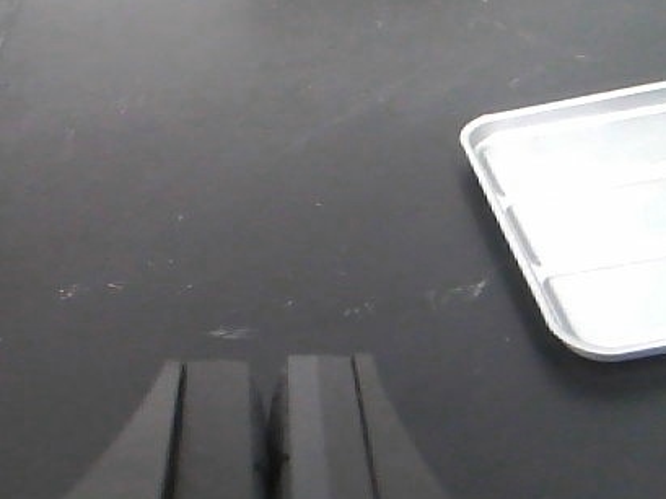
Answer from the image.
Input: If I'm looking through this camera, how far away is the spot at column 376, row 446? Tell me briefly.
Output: Around 9.3 centimeters.
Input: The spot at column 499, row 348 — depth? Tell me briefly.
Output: Roughly 28.6 centimeters.
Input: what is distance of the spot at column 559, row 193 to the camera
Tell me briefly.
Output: 34.0 centimeters, roughly.
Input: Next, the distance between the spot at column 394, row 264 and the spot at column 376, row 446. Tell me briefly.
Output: About 23.3 centimeters.
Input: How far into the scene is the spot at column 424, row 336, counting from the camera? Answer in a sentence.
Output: It's 29.4 centimeters away.
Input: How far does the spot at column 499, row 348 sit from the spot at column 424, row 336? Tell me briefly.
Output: roughly 2.6 centimeters
